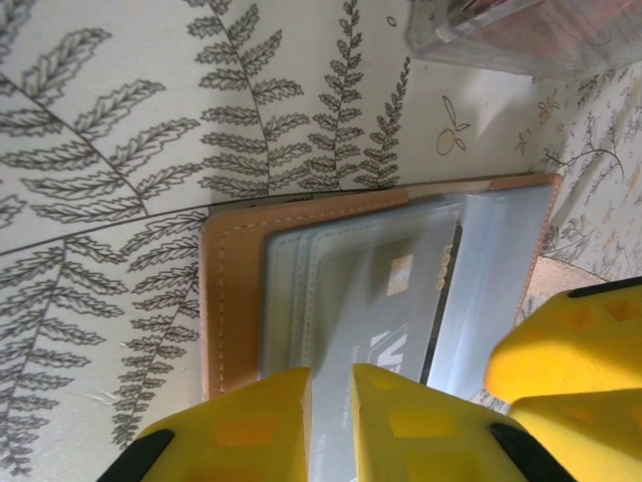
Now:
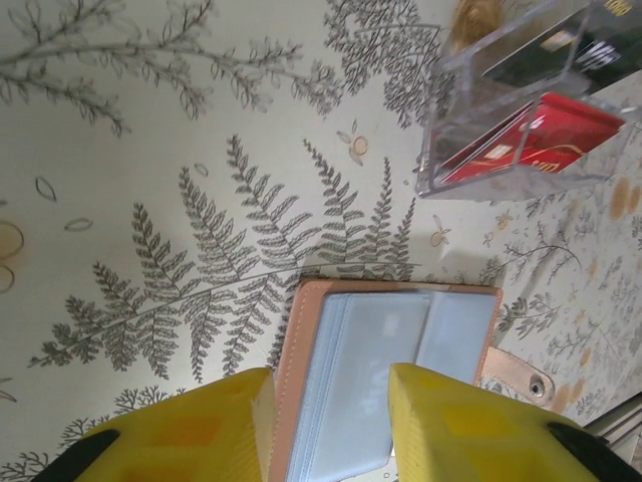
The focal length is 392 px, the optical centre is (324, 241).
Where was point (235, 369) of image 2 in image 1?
[32, 442]
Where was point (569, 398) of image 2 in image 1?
hidden
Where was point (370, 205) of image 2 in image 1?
[318, 68]
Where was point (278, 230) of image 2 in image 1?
[66, 126]
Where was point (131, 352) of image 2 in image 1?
out of view
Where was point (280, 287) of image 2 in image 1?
[111, 263]
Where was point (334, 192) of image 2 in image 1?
[220, 28]
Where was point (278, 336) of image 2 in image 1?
[133, 358]
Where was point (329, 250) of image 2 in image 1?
[228, 171]
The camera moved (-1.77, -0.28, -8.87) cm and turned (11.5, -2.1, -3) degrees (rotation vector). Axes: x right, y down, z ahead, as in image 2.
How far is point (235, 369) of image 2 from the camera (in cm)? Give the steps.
Same point in image 1: (32, 442)
Lens distortion: small
With the camera's turn undone = (32, 442) rotated by (-11.5, 2.1, 3) degrees = (4, 528)
Shift in x = 4 - 235 = -231 px
Pixels from centre = 4 - 324 = -320 px
Depth = (focal length * move right - pixels from centre * move ahead) / shift = (392 * (-1.77) - (-320) * (-8.87)) / (-231) = (-693.84 - 2838.4) / (-231) = -3532.24 / (-231) = 15.3 cm
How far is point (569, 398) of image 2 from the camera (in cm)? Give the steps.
Same point in image 1: hidden, so can't triangulate
Depth ≈ 39.8 cm
